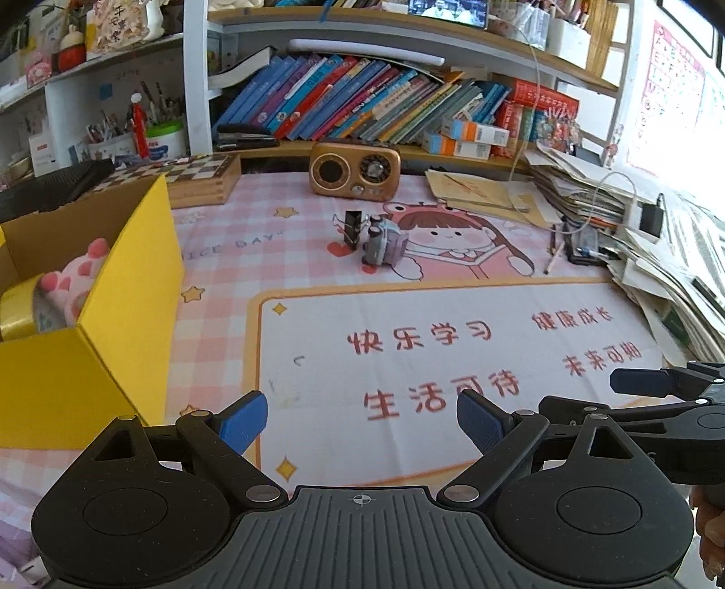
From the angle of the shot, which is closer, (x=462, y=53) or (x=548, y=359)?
(x=548, y=359)

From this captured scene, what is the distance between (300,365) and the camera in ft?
0.847

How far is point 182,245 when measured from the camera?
0.373 meters

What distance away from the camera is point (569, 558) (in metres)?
0.037

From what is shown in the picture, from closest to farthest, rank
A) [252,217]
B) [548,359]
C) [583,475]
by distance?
[583,475] → [548,359] → [252,217]

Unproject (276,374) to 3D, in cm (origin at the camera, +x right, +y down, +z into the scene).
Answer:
(-6.7, 4.7, 24.9)

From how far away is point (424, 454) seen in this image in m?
0.211

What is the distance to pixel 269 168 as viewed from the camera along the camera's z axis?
614mm

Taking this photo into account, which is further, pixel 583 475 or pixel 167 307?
pixel 167 307

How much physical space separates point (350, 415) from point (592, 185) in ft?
1.933

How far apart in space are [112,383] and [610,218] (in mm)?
761

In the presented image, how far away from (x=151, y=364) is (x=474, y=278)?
0.329 metres

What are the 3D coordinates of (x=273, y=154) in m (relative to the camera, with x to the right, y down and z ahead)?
(-0.169, -0.298, 0.571)

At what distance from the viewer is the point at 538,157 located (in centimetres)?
57.7

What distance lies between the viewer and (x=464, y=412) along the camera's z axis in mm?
130

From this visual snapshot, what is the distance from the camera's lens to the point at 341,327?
0.293m

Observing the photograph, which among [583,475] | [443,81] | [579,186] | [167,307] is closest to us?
[583,475]

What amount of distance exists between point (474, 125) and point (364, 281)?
1.585 feet

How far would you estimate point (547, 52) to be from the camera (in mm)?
458

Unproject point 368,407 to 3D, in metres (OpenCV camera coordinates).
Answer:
(0.003, 0.068, 0.236)

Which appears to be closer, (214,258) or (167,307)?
(167,307)

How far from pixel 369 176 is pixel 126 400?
42.2 cm

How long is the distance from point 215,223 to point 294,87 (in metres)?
0.347
